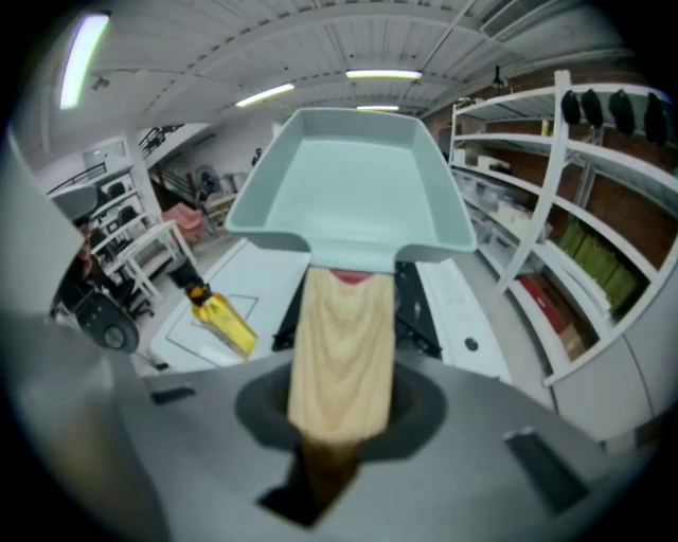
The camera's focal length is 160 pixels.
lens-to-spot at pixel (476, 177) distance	1.493 m
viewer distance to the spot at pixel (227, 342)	0.196 m
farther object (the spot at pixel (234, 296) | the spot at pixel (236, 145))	the spot at pixel (236, 145)
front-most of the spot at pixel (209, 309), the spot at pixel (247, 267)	the spot at pixel (209, 309)
